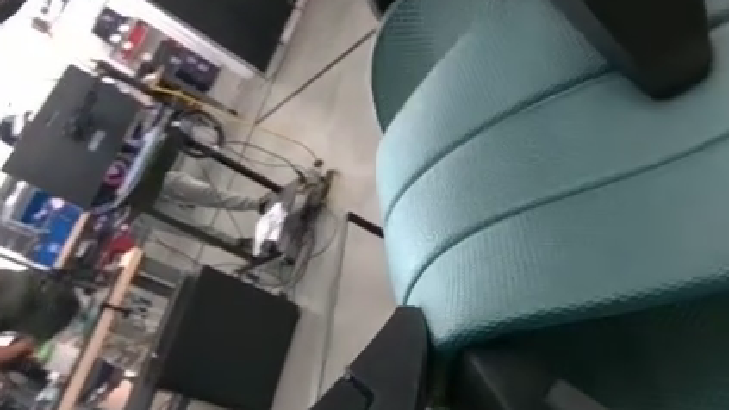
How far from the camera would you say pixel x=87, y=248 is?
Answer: 310 cm
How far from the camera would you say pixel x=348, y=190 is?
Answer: 318 cm
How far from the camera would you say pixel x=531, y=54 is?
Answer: 12 cm
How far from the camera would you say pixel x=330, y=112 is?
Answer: 403 cm
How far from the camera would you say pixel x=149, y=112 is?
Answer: 314 cm
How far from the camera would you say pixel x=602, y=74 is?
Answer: 11 cm
